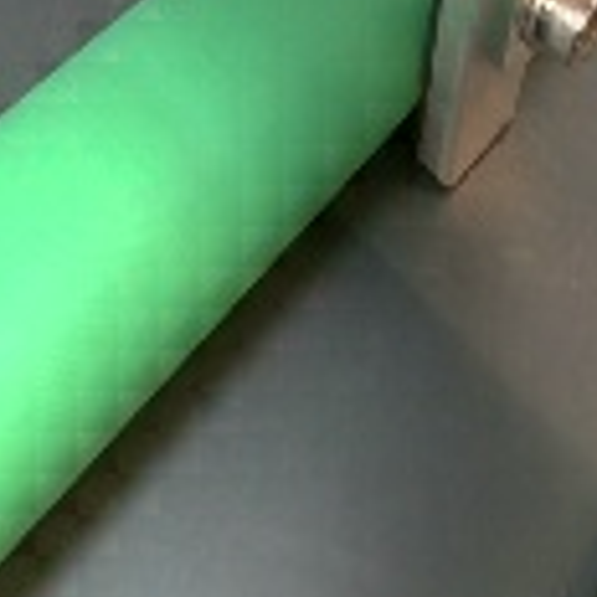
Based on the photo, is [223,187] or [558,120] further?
[558,120]

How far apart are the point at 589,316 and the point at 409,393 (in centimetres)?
3.1

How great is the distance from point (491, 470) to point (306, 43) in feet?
0.18

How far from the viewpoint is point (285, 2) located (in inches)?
4.89

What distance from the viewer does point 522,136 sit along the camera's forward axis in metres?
0.14

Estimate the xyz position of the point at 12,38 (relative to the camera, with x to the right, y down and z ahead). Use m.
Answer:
(-0.056, -0.038, 0.155)

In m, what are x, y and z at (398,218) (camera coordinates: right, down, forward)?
(0.017, -0.010, 0.135)

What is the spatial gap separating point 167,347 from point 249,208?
19mm

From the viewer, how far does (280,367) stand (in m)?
0.12

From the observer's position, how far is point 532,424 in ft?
0.39

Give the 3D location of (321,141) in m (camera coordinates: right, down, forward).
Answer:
(0.004, -0.019, 0.126)

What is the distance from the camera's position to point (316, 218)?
0.444 feet

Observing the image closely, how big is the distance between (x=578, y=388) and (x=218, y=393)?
0.176 feet

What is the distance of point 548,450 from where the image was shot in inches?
4.62

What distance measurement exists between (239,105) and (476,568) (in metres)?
0.06

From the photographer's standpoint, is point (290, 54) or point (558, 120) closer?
point (290, 54)

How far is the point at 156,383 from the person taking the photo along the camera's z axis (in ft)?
0.40

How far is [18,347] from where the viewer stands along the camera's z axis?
0.342ft

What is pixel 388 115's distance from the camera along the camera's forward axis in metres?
0.14

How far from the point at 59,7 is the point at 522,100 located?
0.09 metres

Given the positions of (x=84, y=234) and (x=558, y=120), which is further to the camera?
(x=558, y=120)
